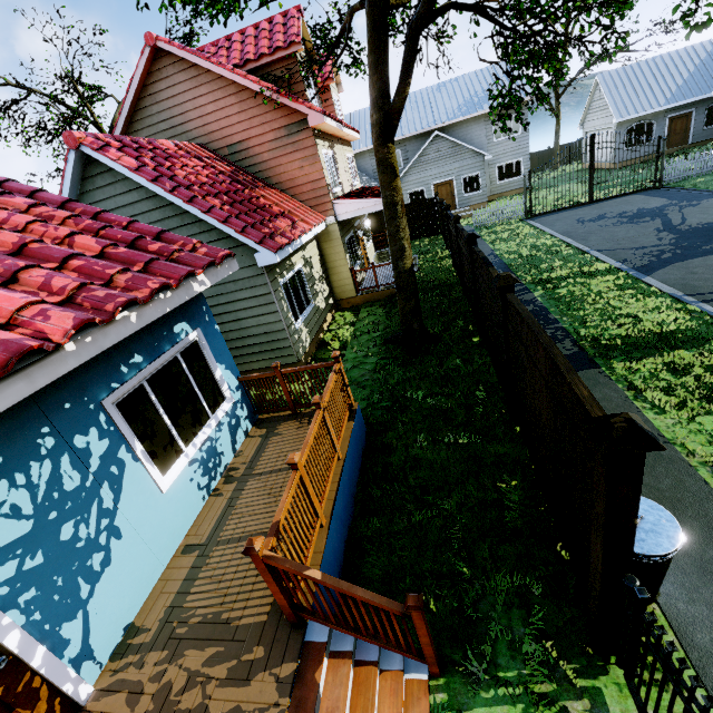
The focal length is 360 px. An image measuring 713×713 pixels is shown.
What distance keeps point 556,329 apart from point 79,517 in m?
9.45

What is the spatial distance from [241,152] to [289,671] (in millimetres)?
13562

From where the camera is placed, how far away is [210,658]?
129 inches

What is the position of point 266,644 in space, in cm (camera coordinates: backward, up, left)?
(-326, -263, 82)

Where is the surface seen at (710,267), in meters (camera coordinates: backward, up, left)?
(-9.73, 2.42, -9.65)

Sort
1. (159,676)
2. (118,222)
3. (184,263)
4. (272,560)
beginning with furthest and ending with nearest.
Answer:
(118,222), (184,263), (159,676), (272,560)

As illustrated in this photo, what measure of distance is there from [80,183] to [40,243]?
5.76 meters

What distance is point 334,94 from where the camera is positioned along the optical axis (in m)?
16.2

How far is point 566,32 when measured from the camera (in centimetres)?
3062

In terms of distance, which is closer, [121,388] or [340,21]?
[121,388]

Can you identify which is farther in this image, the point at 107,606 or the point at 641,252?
the point at 641,252

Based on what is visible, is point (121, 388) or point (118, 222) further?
point (118, 222)

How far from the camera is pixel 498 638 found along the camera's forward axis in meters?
3.53

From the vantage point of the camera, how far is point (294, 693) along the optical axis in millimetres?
2920

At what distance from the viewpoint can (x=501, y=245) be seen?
16.8 m

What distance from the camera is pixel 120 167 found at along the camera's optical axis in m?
7.69

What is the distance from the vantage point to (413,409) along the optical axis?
706cm

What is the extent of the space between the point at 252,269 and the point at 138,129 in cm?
823

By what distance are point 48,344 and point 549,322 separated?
9666 millimetres

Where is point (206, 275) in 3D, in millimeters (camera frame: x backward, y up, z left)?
(-4984, 1129, 2095)

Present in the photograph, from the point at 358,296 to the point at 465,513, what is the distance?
10.3 meters

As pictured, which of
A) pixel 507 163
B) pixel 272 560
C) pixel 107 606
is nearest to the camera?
pixel 272 560

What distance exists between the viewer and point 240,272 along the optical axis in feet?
28.7
